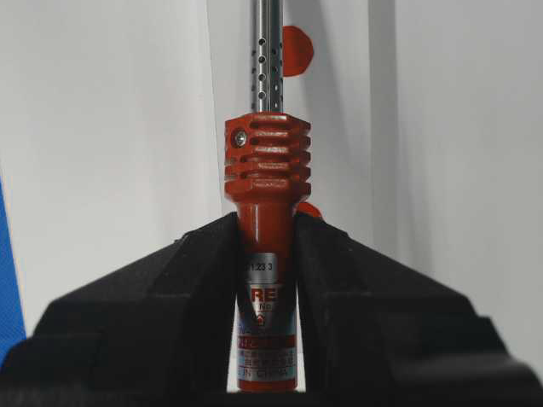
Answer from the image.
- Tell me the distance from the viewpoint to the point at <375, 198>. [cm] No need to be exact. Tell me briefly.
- Its depth is about 21 cm.
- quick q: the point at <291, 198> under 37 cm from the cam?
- yes
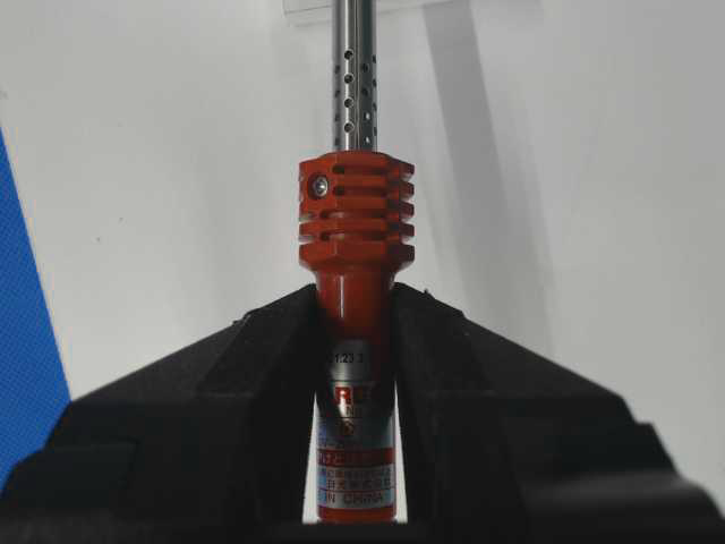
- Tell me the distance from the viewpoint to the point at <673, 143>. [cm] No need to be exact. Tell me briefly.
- Its depth is about 21 cm.
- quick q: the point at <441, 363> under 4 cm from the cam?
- no
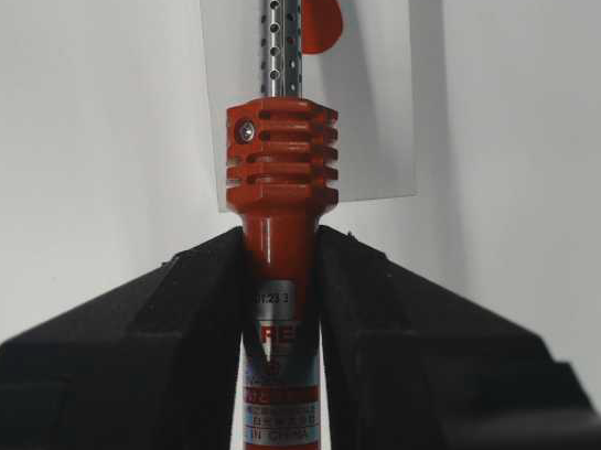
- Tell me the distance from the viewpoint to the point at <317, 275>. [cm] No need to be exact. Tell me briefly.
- Its depth is about 15 cm.
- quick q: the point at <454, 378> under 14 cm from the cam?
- yes
